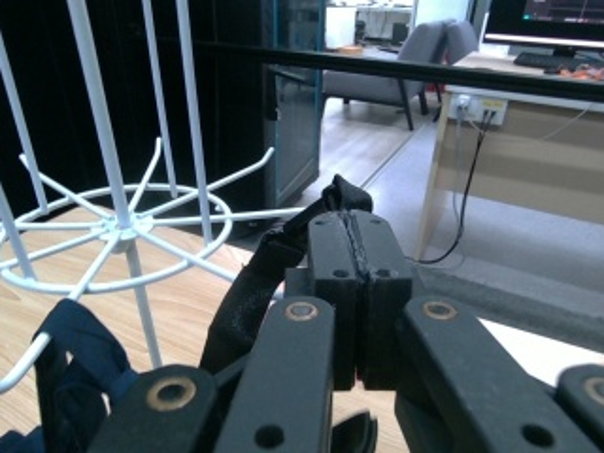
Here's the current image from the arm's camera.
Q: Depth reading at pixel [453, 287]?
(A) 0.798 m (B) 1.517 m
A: B
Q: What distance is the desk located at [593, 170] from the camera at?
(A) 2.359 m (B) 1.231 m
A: B
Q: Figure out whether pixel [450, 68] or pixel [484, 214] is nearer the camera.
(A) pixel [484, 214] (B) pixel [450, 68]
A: B
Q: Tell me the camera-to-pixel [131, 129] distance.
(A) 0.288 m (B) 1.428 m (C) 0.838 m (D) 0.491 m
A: B
